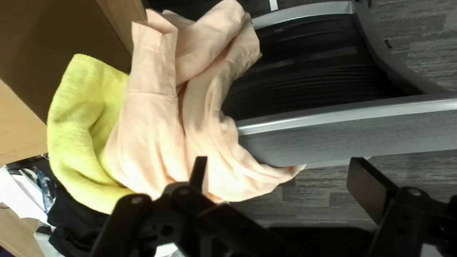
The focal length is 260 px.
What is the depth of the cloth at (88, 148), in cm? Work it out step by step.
Physical size ≈ 16.8 cm
Opposite edges: (84, 55), (92, 209)
Size in the image = √((92 - 84)² + (209 - 55)²) = 154 px
Distance from the camera = focal length · physical size / size in the image = 260 · 16.8 / 154 = 28.4 cm
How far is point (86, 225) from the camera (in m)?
0.79
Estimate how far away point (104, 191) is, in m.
0.25
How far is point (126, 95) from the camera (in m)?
0.25
